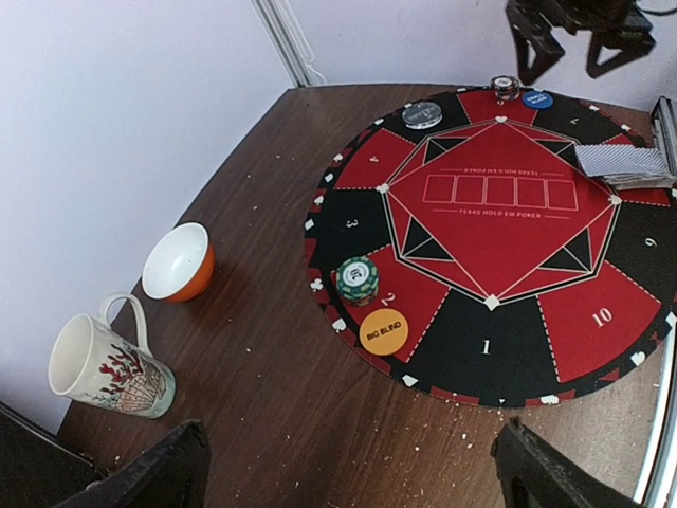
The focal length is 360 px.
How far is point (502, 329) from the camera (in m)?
0.30
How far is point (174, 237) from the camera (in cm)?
46.5
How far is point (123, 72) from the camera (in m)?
0.42
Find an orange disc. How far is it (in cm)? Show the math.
Pixel: (384, 328)
Opposite edges: (360, 332), (407, 332)
Size in the image = 407 - 360 = 47 px
True size ~ 4.7 cm
Distance = focal length * true size / size in the image = 360 * 4.7 / 47 = 36.0 cm
